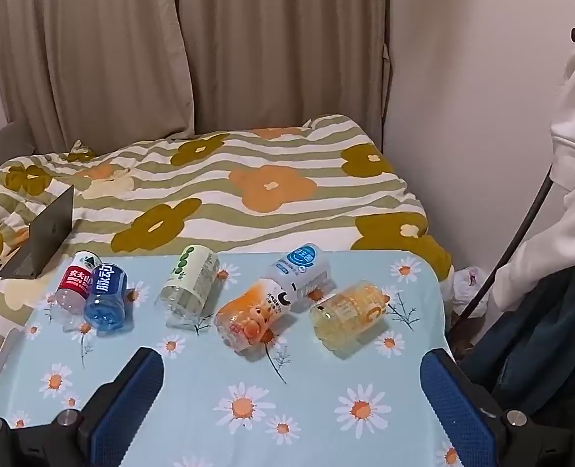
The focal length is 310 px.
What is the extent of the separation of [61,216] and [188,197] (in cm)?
48.0

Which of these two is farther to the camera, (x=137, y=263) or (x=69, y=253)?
(x=69, y=253)

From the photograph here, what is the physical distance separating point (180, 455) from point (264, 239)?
0.54 metres

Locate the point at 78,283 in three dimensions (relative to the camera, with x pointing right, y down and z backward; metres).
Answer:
(-0.328, 0.070, -0.393)

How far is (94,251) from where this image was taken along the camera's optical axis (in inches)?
32.40

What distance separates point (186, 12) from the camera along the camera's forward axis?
1113 mm

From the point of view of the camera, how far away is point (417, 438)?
0.850 feet

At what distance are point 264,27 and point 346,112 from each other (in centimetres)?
64.1

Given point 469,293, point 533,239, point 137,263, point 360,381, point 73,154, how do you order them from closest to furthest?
point 533,239 < point 360,381 < point 137,263 < point 469,293 < point 73,154

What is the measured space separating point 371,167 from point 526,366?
933mm

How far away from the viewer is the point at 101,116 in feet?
4.69

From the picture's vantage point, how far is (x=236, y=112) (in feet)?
5.04

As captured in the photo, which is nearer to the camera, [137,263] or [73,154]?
[137,263]

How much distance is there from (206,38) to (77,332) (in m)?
1.42

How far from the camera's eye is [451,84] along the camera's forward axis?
83.4 cm

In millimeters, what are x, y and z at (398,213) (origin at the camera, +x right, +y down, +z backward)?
(273, -52, -720)

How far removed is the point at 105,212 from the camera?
0.98 meters

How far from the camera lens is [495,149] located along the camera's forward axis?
67.6 centimetres

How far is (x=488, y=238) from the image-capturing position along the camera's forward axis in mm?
741

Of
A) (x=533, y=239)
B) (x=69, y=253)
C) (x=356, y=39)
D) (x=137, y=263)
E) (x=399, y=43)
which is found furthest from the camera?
(x=356, y=39)

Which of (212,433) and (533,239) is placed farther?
(212,433)

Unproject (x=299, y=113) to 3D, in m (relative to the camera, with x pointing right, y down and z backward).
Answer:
(0.068, -0.671, -1.612)

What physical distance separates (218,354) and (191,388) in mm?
58
